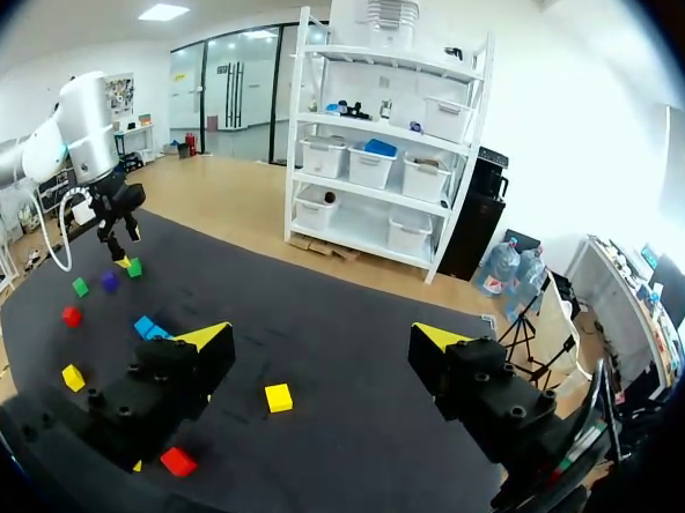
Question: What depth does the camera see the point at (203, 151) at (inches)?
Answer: 142.2in

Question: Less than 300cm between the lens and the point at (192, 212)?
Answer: yes

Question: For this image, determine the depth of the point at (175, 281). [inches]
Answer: 16.8in

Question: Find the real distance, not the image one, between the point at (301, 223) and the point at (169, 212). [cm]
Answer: 148.6cm

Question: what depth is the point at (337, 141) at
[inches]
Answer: 59.0in

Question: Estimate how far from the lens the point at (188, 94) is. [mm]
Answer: 2934mm

